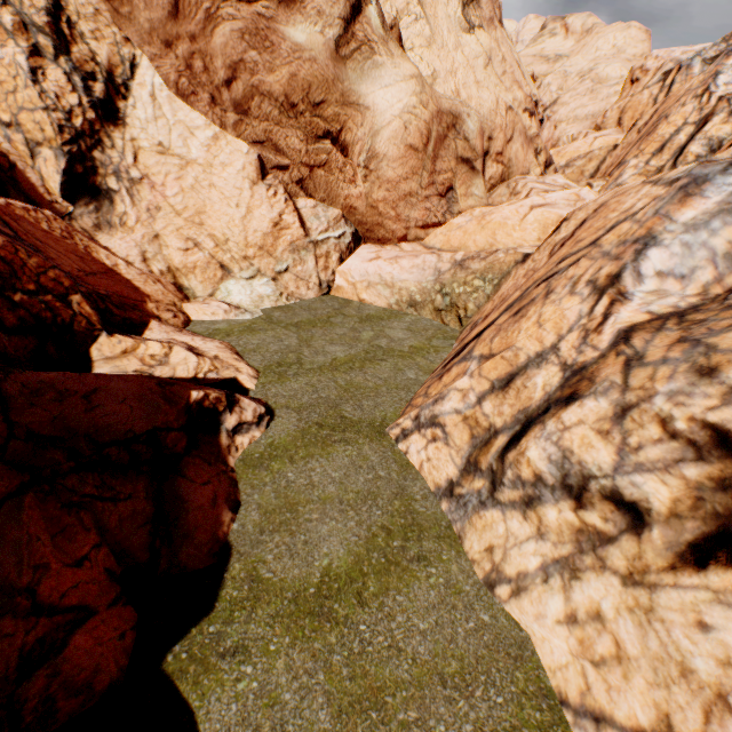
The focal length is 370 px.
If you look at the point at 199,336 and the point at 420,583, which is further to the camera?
the point at 199,336

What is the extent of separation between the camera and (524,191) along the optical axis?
1830cm

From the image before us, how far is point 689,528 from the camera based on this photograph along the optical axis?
13.2ft

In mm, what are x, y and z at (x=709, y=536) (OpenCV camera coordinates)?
(3617, 1799, 3852)

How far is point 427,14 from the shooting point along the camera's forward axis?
1919cm

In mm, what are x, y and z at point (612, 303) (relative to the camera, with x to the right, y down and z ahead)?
(3801, -961, 5645)

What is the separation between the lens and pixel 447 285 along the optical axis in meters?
14.6

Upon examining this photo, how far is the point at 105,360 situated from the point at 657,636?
11578 mm

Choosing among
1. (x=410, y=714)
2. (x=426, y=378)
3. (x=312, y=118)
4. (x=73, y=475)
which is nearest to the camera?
(x=410, y=714)

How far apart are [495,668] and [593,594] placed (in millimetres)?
1678

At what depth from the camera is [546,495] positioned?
212 inches

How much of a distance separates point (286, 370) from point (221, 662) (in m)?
7.15

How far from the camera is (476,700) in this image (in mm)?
4652

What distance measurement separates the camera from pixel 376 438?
28.5 feet

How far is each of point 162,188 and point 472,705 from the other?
17622 millimetres

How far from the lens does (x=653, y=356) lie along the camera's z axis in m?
4.69

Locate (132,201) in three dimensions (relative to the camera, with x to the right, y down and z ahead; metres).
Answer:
(-9.06, -6.36, 14.17)

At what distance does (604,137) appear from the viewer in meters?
37.8

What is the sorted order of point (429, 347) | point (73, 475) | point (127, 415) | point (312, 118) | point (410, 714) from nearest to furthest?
point (410, 714)
point (73, 475)
point (127, 415)
point (429, 347)
point (312, 118)

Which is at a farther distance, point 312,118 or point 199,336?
point 312,118

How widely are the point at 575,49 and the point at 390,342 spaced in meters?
70.3

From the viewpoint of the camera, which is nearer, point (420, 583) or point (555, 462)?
point (555, 462)

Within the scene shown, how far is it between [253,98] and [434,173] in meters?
8.42
